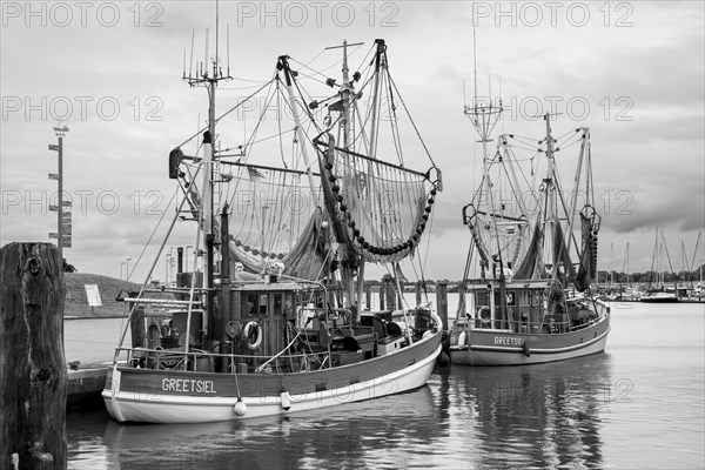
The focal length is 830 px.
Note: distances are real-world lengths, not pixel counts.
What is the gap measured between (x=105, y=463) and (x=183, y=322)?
7.10m

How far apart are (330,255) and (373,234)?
5.62 feet

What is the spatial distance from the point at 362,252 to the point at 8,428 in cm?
2099

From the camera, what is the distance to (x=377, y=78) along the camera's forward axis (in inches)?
1227

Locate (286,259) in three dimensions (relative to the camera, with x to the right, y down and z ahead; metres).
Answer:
(-2.23, 0.81, 28.00)

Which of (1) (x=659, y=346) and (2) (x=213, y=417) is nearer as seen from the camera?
(2) (x=213, y=417)

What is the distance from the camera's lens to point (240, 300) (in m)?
23.8

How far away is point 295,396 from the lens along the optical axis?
23.8 metres

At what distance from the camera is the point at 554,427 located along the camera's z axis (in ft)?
76.0

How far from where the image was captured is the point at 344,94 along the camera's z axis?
3108 cm

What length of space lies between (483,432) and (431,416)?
3017mm

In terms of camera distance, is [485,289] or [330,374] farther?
[485,289]

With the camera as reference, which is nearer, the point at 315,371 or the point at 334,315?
the point at 315,371

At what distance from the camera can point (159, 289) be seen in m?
23.2

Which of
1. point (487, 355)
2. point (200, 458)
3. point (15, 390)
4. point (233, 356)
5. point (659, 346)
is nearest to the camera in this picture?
point (15, 390)

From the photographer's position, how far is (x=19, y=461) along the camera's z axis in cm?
701

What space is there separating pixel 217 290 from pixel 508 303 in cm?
2022

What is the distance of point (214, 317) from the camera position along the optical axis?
23719 millimetres

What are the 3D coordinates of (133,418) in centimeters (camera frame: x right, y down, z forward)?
(-563, 473, 2141)

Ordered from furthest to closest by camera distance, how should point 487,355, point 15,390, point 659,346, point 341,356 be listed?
point 659,346, point 487,355, point 341,356, point 15,390

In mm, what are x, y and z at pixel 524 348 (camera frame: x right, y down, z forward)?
(8122, 5350, 39281)

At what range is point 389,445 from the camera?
2030cm

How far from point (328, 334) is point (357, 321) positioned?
4397mm
